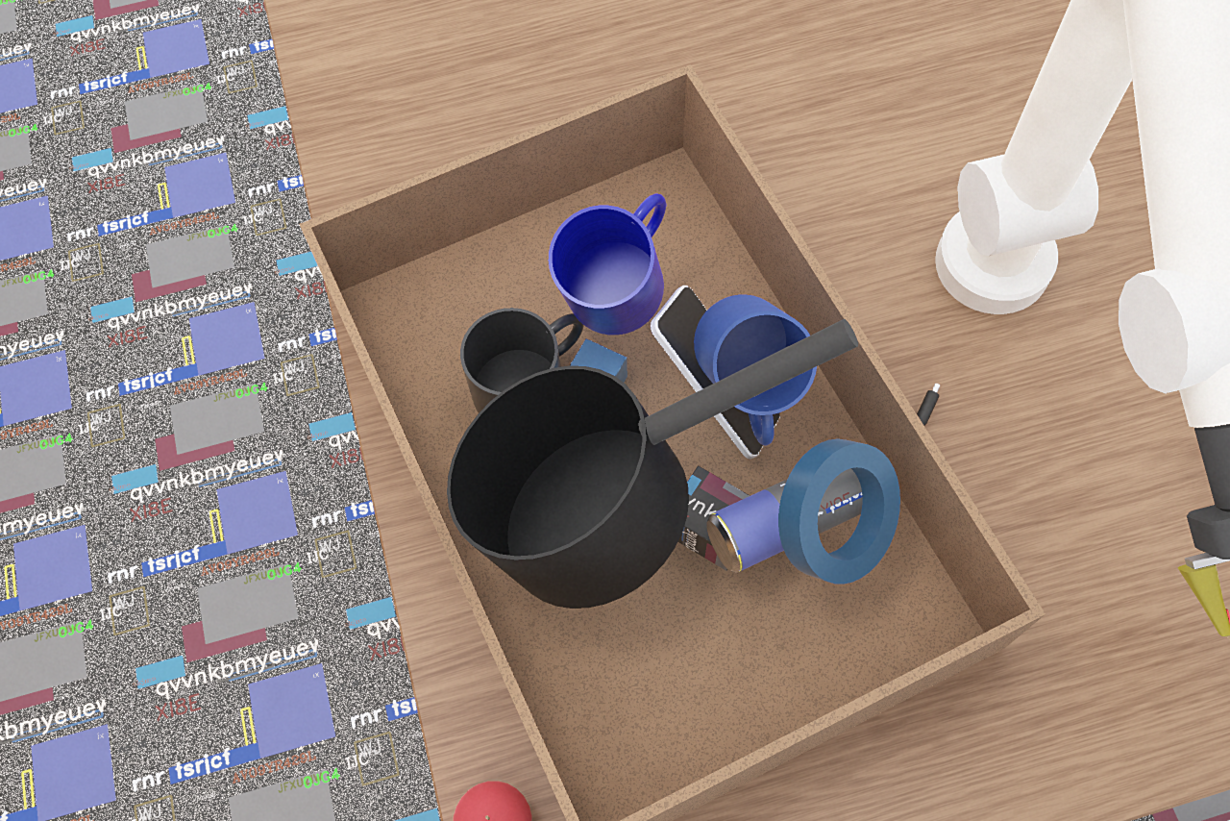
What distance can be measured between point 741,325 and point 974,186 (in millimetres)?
247

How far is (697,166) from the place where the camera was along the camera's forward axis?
1257 mm

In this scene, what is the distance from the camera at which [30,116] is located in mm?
2408

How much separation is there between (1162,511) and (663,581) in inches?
18.01

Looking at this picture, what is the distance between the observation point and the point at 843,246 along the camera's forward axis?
1225mm

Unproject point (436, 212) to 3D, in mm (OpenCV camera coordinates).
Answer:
(-172, -190, 1175)

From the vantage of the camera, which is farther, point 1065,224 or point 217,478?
point 217,478

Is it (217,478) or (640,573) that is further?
(217,478)

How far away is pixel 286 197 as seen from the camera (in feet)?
7.605

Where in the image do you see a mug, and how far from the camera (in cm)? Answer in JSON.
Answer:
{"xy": [750, 350], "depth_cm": 107.8}

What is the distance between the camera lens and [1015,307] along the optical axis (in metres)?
1.176

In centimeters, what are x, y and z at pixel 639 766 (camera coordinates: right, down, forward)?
(2.1, 29.8, 102.2)

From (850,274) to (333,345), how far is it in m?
1.224

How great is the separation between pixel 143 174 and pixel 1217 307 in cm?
205.5

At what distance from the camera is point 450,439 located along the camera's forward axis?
114.6 centimetres

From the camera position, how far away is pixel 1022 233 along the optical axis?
3.520ft

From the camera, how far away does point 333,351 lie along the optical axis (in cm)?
218.3

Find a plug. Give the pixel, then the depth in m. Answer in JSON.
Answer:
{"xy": [928, 404], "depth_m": 1.140}

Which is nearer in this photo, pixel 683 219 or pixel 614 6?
pixel 683 219
